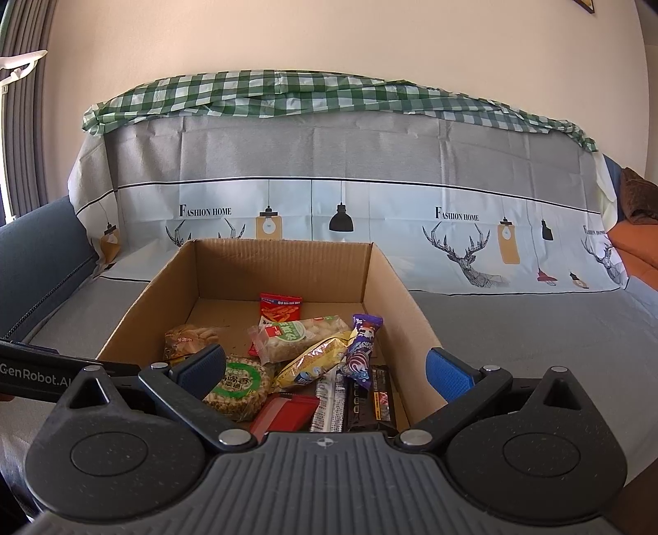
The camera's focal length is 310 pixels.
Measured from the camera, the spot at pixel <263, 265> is 17.9 in away.
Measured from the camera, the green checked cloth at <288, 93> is 24.9 in away.
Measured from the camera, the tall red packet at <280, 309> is 17.5 in away.
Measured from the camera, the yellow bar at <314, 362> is 12.0 in away.
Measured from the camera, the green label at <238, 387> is 11.2 in away.
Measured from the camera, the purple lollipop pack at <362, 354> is 12.7 in away.
